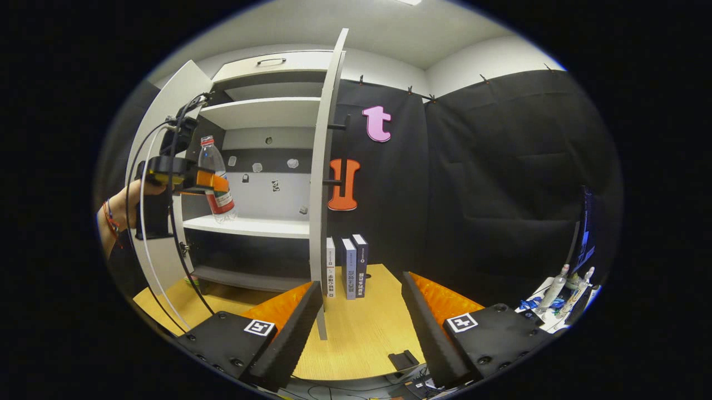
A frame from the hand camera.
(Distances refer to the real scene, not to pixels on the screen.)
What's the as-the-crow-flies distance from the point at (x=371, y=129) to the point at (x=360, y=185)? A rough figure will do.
About 41 cm.
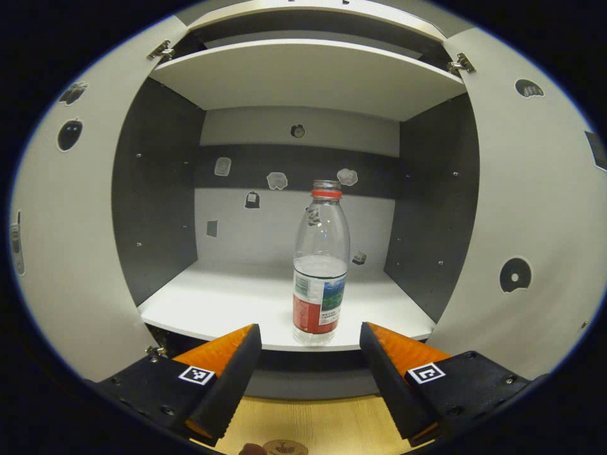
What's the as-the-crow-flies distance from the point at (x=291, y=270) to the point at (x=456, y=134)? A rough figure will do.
About 47 cm.
